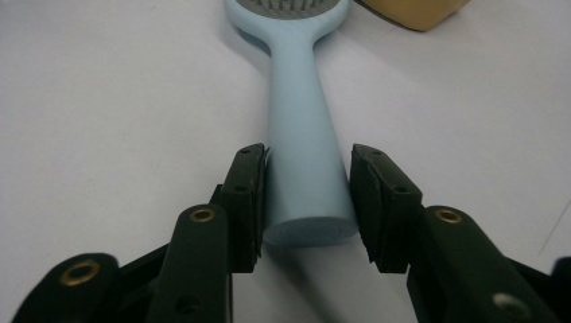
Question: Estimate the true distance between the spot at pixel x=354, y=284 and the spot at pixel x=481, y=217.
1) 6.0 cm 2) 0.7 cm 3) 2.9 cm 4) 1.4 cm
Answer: 1

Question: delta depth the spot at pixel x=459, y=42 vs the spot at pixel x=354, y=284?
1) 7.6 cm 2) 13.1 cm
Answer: 1

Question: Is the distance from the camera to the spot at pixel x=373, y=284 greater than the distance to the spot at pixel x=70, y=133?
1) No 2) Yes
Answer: 1

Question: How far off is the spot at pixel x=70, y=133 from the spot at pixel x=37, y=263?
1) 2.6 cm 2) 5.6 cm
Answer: 2

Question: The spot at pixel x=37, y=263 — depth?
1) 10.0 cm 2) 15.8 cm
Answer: 1

